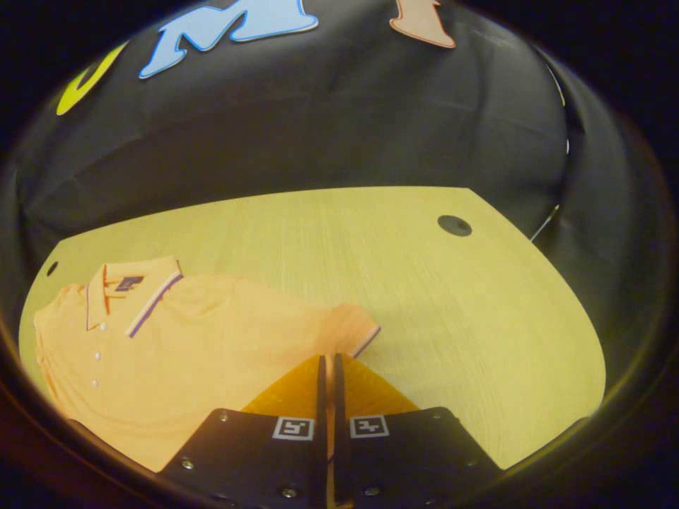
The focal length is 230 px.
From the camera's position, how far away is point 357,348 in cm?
14.5

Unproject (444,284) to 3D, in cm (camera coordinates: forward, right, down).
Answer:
(21.0, 10.7, 3.4)

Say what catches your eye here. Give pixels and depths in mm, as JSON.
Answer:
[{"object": "wooden table", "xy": [440, 297], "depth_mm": 197}, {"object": "orange polo shirt", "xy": [194, 353], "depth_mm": 144}]

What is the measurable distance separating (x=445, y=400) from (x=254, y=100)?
1.556ft

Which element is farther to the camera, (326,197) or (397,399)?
(326,197)

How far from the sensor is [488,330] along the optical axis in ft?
0.537

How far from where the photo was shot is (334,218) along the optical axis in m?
0.303

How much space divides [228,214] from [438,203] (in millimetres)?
342

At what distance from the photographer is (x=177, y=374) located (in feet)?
0.403

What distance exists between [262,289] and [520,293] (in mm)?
283

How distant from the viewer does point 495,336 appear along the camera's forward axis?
15.8 centimetres

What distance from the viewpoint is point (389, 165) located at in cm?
38.6

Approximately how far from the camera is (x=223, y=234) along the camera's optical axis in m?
0.275

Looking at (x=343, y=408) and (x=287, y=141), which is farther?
(x=287, y=141)

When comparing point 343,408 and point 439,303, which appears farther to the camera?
point 439,303

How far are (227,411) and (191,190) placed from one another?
409 millimetres

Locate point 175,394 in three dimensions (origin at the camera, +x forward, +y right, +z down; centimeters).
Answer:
(10.6, -12.6, 12.3)

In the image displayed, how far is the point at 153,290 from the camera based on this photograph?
7.17 inches
